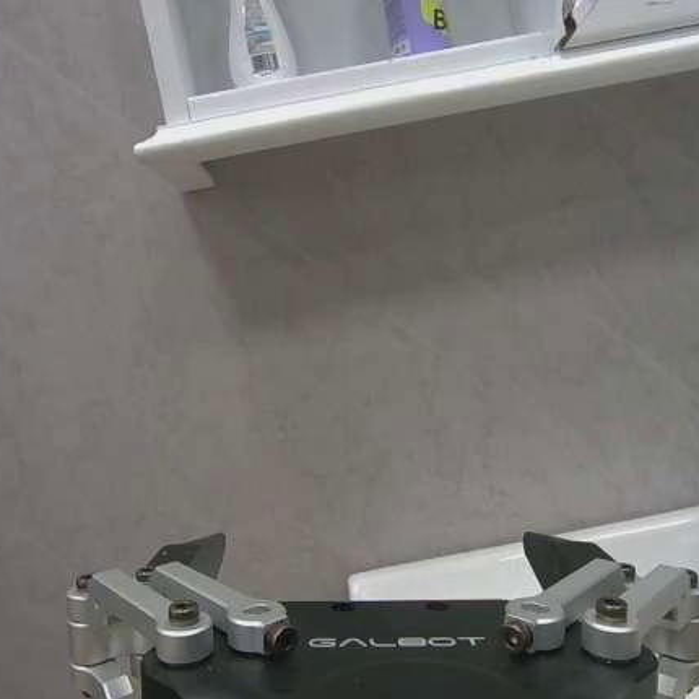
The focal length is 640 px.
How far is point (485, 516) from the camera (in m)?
0.589
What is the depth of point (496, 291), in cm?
55.7
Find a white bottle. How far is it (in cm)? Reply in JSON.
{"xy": [262, 56], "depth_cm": 45.7}
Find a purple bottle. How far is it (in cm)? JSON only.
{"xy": [416, 33], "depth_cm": 45.3}
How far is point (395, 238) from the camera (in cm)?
54.8
